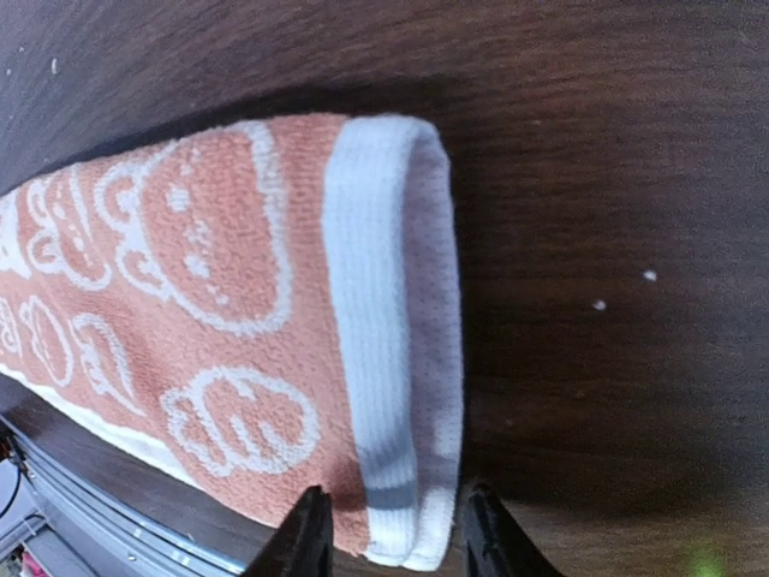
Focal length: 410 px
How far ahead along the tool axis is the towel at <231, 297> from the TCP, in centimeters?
1.1 centimeters
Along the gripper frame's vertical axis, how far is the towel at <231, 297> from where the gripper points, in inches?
2.0 inches up
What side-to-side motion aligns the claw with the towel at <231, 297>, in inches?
1.4 inches left
